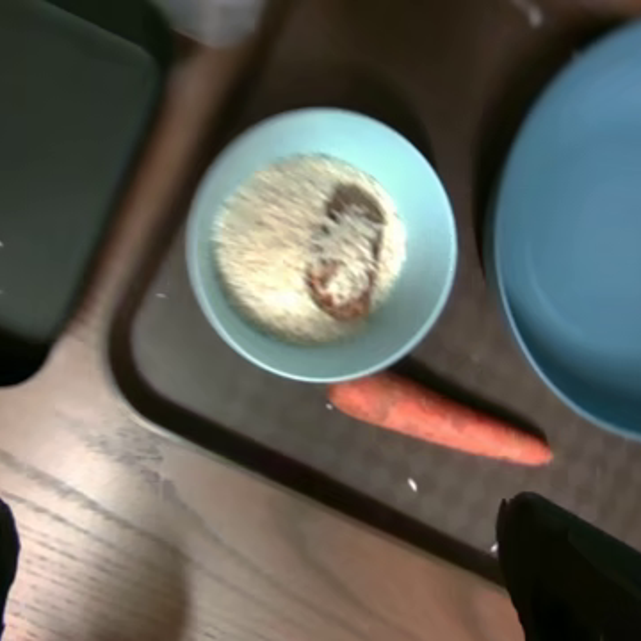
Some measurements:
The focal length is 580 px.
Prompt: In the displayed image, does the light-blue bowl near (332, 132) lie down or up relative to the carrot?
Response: up

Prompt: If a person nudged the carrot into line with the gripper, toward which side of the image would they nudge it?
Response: left

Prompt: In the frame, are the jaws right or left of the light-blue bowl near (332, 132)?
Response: left

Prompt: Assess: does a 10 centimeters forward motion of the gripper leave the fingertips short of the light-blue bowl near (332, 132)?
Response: yes

